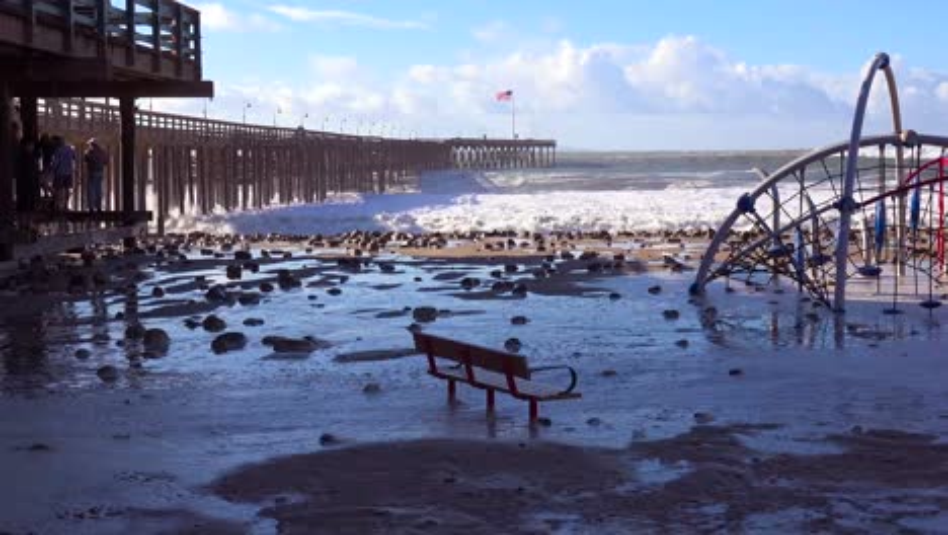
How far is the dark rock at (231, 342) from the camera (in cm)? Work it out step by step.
Edge pixels: (210, 346), (247, 337)
Actual span ≈ 36.3 cm
Span in pixels = √((247 − 210)² + (346 − 337)²) = 38 px
Focal length ≈ 1440 px
Distance from the camera = focal length × actual span ÷ span in pixels = 1440 × 36.3 ÷ 38 = 1375.6 cm
